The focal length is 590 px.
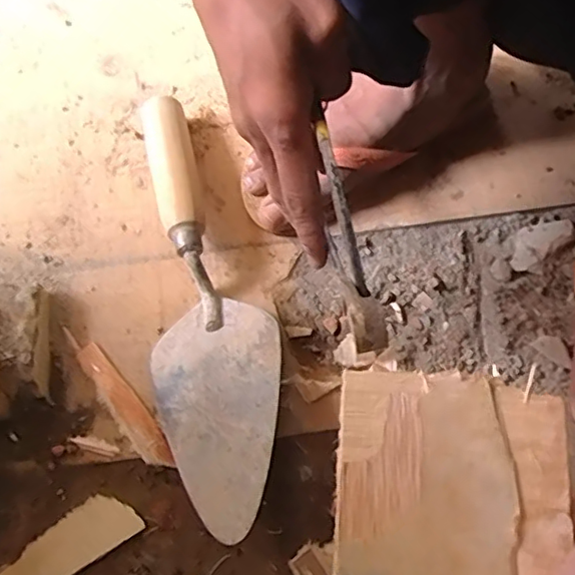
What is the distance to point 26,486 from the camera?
15.34 inches

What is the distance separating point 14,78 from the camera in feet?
1.68

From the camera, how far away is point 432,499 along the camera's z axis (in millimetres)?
225

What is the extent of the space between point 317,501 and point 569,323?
0.758ft

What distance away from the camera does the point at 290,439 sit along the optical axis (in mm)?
398

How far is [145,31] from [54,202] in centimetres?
18.3

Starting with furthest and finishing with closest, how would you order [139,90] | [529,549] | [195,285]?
1. [139,90]
2. [195,285]
3. [529,549]

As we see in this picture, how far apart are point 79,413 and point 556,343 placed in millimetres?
346

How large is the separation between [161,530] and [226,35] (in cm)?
30.0

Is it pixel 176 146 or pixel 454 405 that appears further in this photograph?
pixel 176 146

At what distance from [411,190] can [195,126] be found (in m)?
0.19

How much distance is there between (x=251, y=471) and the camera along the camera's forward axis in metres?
0.35

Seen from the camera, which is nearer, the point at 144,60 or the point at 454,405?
the point at 454,405

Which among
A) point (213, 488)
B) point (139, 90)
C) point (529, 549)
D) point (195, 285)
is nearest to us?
point (529, 549)

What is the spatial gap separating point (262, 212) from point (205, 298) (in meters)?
0.08

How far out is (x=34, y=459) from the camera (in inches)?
15.48

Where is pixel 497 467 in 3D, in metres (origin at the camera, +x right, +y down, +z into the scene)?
(0.081, 0.069, 0.226)

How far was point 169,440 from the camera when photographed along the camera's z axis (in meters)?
0.38

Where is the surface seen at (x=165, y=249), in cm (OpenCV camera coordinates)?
(-9.4, -2.9, 45.2)

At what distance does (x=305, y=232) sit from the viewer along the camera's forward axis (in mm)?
289

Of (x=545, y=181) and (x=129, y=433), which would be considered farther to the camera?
(x=545, y=181)

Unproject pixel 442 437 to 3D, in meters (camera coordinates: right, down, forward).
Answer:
(0.061, 0.059, 0.231)

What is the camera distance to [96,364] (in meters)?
0.42
